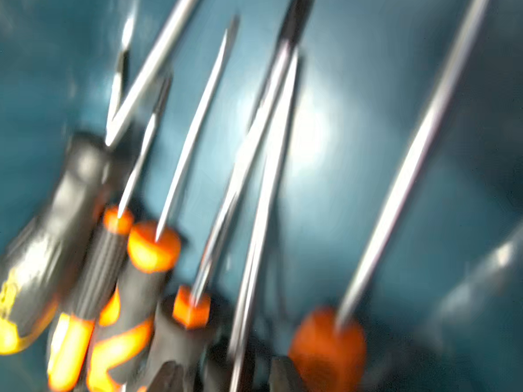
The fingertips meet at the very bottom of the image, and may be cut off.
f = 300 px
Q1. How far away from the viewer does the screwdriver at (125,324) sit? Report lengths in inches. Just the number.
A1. 4.6

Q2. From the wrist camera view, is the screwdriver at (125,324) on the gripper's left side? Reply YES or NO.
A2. YES

